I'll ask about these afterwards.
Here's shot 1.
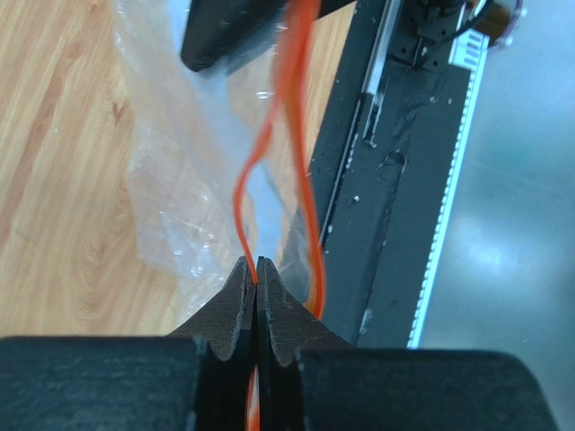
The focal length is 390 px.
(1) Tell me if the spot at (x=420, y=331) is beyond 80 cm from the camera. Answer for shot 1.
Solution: No
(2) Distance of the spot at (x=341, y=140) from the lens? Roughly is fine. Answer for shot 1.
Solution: 43 cm
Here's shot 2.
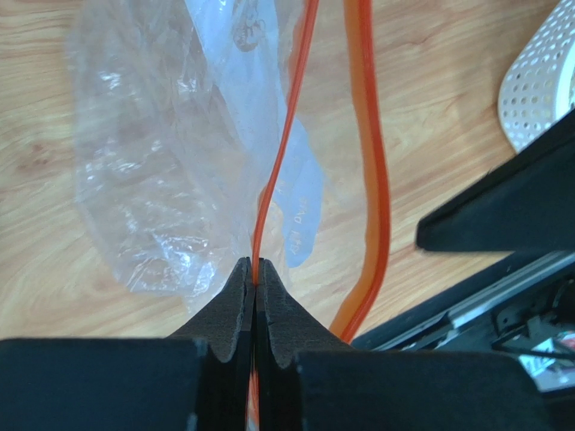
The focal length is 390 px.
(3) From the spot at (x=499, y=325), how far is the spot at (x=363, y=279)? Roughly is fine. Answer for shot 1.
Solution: 17 cm
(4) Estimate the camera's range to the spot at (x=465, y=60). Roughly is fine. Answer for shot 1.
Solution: 47 cm
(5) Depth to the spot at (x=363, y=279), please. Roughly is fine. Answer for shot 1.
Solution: 42 cm
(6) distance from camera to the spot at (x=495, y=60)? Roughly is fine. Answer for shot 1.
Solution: 48 cm
